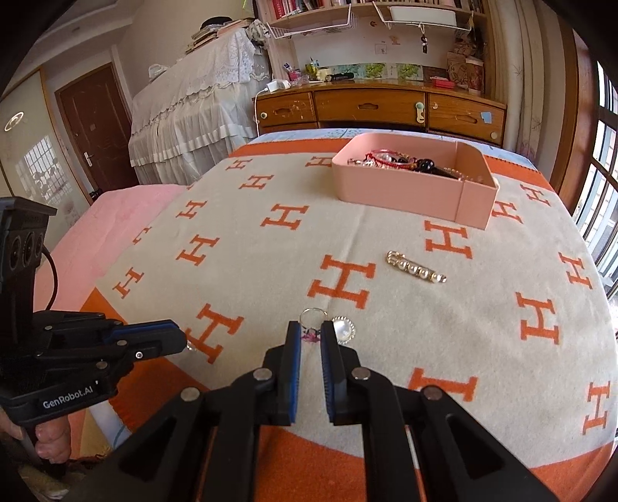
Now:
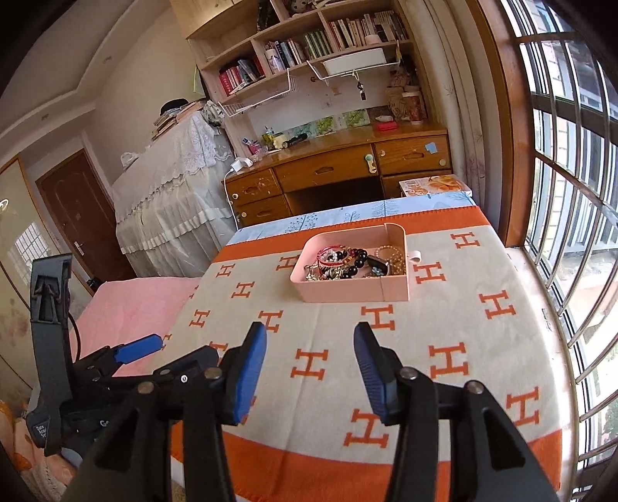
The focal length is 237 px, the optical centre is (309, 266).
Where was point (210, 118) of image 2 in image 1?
[254, 36]
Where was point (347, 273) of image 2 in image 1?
hidden
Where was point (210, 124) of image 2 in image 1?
[253, 42]
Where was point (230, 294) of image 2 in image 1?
[239, 185]
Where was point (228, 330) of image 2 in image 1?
[224, 223]
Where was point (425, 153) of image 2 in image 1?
[479, 120]
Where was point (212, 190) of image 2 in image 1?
[239, 106]
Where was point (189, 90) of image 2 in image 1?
[238, 8]
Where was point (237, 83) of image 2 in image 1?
[290, 10]
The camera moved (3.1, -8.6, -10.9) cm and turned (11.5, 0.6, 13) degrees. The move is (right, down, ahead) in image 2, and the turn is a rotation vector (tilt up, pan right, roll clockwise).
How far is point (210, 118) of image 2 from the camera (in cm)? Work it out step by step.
In image 1: (254, 36)
Lens distortion: too large to triangulate
Depth ~ 113.8 cm
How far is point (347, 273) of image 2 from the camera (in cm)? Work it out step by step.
In image 1: hidden, so can't triangulate
Depth ~ 36.4 cm
